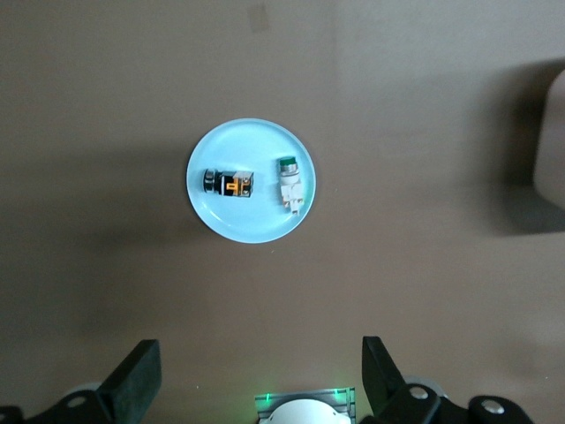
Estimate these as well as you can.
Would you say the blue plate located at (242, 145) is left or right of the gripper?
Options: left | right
left
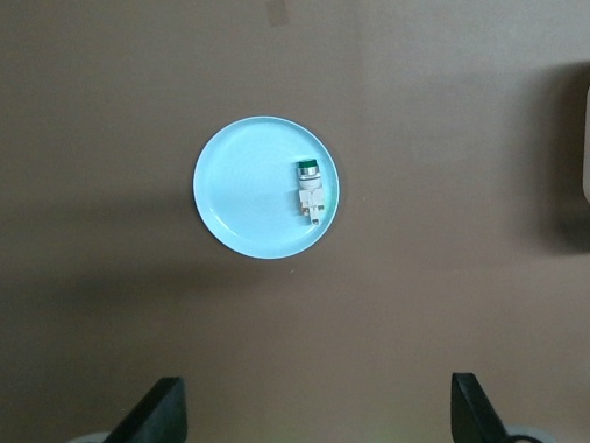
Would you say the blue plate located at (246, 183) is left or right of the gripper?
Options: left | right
left
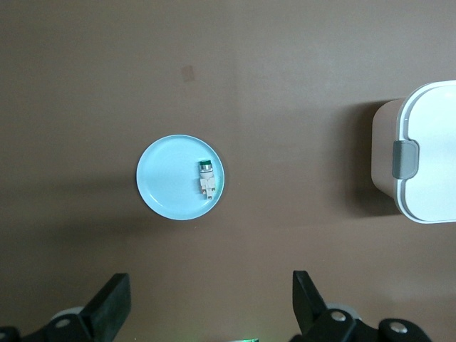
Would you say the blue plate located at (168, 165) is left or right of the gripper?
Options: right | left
left
